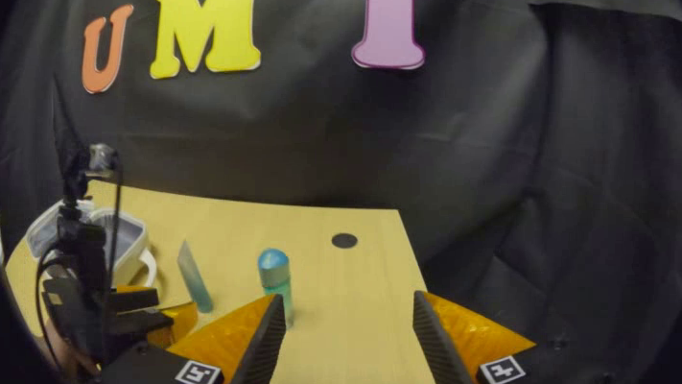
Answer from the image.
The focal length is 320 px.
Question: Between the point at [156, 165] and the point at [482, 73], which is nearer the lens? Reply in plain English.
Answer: It's the point at [482, 73].

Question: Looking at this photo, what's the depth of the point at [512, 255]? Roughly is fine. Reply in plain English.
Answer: About 33 in.

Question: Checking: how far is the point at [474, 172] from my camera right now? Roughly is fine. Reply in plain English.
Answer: 30 in from the camera.

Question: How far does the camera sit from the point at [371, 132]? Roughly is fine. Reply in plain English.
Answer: Roughly 28 in.

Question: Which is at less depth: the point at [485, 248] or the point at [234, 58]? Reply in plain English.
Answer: I'd say the point at [234, 58].

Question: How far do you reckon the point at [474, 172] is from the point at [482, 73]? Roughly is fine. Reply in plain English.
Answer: 11 in

